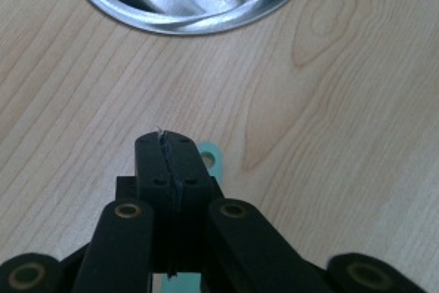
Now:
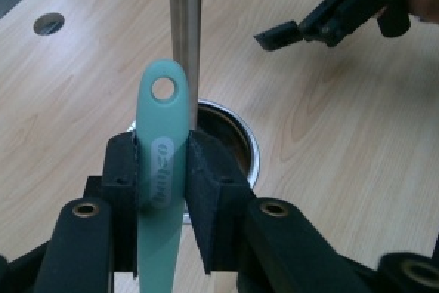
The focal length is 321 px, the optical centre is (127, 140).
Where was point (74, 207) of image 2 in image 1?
on the gripper
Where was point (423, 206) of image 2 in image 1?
out of view
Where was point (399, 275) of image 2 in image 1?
on the gripper
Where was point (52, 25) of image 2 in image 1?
out of view
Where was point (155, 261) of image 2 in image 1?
moved
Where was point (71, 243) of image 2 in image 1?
on the gripper
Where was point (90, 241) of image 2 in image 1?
on the gripper
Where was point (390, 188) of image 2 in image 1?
out of view
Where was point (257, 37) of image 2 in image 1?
moved
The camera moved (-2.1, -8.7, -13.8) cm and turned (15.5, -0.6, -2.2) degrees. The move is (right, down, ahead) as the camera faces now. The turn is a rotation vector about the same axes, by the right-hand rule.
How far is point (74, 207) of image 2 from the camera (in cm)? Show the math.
In image 1: it moves with the camera, so can't triangulate
Estimated depth ≈ 7.1 cm
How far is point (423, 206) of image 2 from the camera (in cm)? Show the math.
In image 1: out of view, so can't triangulate
Estimated depth ≈ 28.8 cm
